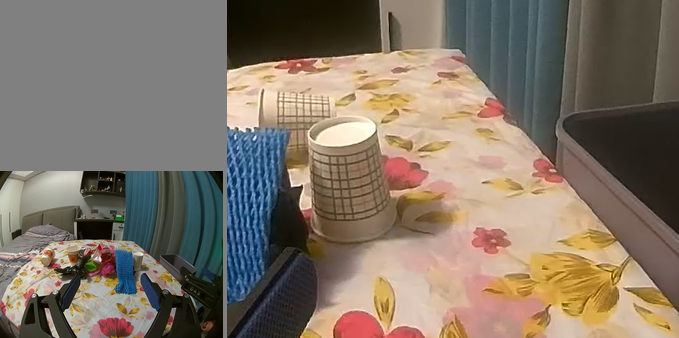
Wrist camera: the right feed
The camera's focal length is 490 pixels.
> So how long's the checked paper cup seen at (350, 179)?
94 millimeters.
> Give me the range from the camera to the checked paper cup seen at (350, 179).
322 millimeters.
